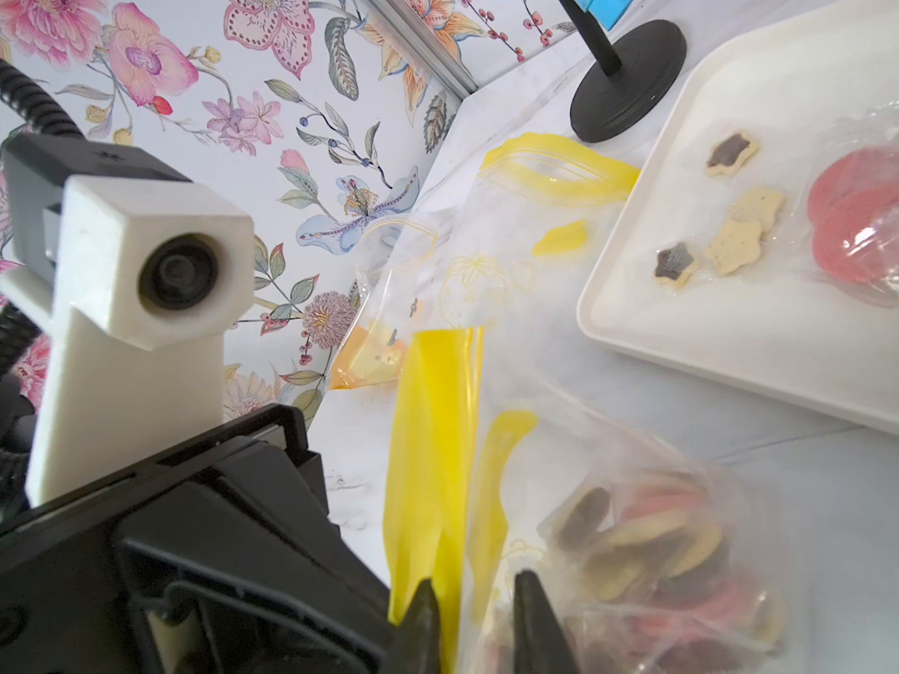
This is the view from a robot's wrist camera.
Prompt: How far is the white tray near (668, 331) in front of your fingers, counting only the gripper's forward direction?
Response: approx. 189 millimeters

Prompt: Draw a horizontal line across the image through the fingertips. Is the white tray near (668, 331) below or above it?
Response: above

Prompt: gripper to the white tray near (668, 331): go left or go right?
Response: right

